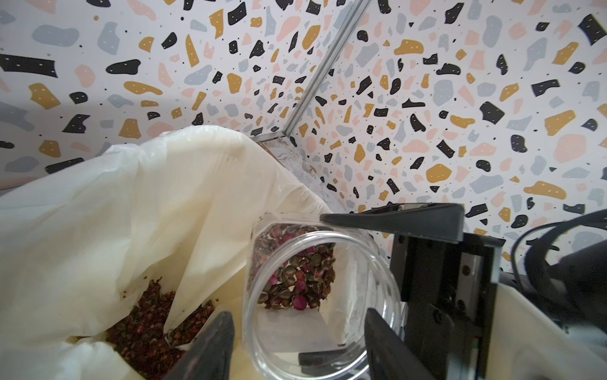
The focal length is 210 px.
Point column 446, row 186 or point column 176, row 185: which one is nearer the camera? point column 176, row 185
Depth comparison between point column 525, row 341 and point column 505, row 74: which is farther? point column 505, row 74
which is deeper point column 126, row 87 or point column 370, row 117 point column 370, row 117
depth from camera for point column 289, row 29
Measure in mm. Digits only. 536
